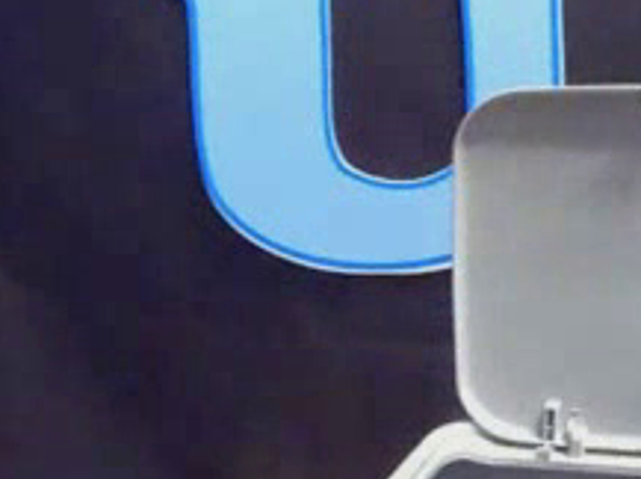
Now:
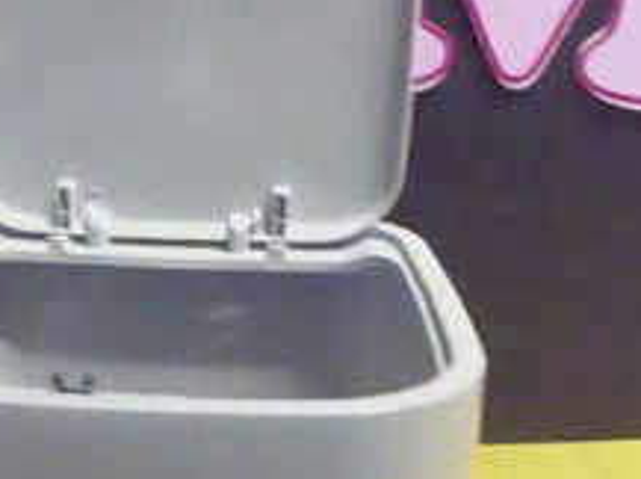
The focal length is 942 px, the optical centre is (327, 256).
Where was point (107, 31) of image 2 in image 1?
[594, 281]
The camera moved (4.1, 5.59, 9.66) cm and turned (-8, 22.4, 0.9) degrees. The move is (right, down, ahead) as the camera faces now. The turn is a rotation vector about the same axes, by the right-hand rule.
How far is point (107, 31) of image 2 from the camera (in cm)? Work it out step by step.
Match in image 1: (594, 281)
Lens distortion: too large to triangulate
Depth by eye ≈ 38.2 cm
